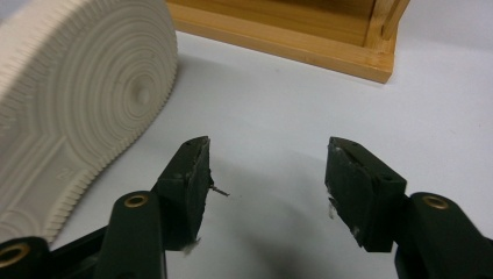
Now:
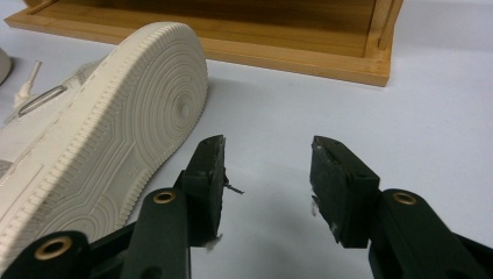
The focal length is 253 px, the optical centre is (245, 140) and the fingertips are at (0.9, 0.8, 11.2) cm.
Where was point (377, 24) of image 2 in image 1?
[381, 9]
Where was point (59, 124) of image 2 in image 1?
out of view
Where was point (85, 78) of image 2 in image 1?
out of view
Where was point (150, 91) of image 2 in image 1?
[88, 68]
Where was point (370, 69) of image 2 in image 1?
[371, 61]
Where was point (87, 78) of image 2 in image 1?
out of view
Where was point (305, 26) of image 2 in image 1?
[298, 3]
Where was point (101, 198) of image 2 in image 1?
[8, 214]
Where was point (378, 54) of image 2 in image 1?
[381, 44]
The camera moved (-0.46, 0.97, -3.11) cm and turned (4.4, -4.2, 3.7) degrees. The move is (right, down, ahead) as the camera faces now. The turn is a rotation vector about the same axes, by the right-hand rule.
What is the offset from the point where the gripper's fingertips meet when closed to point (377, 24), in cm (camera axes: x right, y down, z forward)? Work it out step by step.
Same point in image 1: (381, 9)
Lens distortion: small
Corrected for the turn = (381, 9) rotated by (-4.4, 4.2, -3.7) degrees = (392, 19)
Disparity in x = 392 - 377 = 15 px
Pixels from centre = 392 - 245 = 147 px
Depth = (focal length * move right - pixels from centre * move ahead) / disparity = (253 * (-0.46) - 147 * (-3.11)) / 15 = (-116.38 - (-457.17)) / 15 = 340.79 / 15 = 22.7 cm
Right of the camera ~ 12.0 cm
Down from the camera ~ -10.5 cm
From the fingertips = (right, down, depth) - fingertips = (12.0, -10.5, 22.7) - (0.9, 0.8, 11.2) = (11.1, -11.3, 11.5) cm
Between the fingers? no
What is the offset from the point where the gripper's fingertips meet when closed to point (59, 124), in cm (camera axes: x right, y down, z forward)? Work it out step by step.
Same point in image 1: out of view, so can't triangulate
Depth by eye ~ 10.9 cm
Right of the camera = (x - centre x) * depth / focal length = (59 - 245) * 10.9 / 253 = -8.0 cm
Down from the camera = (y - centre y) * depth / focal length = (124 - 140) * 10.9 / 253 = -0.7 cm
From the fingertips = (right, down, depth) - fingertips = (-8.0, -0.7, 10.9) - (0.9, 0.8, 11.2) = (-8.9, -1.5, -0.3) cm
Between the fingers? no
